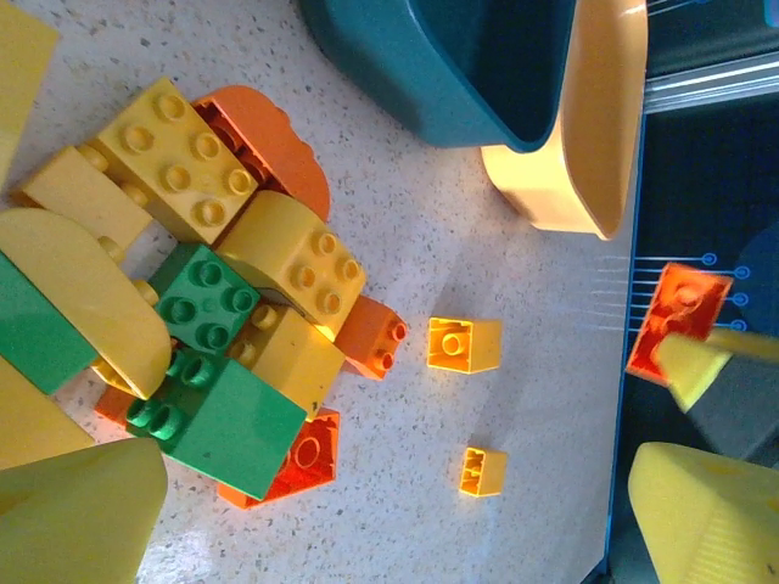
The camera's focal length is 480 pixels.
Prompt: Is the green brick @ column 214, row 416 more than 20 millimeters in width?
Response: Yes

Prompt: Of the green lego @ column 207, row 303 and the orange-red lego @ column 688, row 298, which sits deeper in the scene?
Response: The orange-red lego

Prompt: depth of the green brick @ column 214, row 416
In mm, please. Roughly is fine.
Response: 138 millimeters

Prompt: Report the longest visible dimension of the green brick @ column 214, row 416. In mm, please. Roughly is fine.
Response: 44 millimeters

